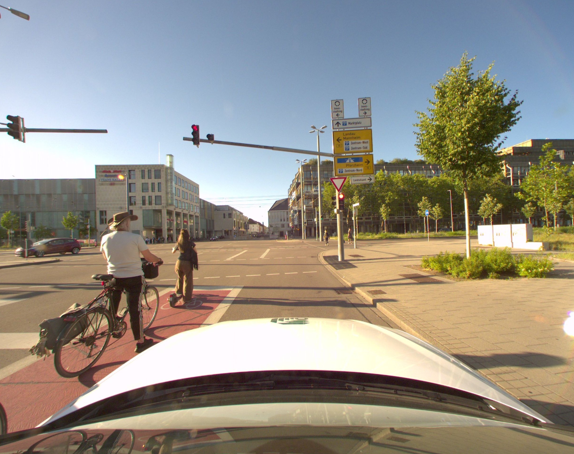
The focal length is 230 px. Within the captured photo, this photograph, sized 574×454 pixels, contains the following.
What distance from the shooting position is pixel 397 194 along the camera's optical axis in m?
56.6

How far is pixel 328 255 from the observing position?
13.9m

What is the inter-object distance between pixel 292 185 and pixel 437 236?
172 feet

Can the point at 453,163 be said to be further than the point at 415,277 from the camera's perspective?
Yes

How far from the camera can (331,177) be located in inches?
448

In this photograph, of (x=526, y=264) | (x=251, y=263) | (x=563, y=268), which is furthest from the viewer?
(x=251, y=263)

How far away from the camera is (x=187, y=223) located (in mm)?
76741

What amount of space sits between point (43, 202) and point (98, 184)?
1450 cm

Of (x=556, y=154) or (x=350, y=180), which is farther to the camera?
(x=556, y=154)

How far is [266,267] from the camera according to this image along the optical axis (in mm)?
9819

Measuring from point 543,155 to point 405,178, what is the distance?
40685mm

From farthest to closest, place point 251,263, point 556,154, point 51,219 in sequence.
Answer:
point 51,219 > point 556,154 > point 251,263

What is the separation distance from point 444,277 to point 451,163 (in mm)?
3673

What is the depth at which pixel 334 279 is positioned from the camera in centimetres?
703

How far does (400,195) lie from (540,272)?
57456 mm

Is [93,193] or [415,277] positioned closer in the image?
[415,277]

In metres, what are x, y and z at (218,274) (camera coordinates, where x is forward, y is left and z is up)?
(8.30, 2.49, -1.73)

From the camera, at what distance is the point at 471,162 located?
24.4 ft

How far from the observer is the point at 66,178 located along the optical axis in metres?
59.9

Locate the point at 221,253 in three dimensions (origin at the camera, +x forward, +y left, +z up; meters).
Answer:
(16.81, 4.77, -1.97)

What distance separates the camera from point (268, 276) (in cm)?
776

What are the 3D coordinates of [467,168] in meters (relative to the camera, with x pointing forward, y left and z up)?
(7.23, -5.68, 1.80)

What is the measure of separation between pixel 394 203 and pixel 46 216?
290ft
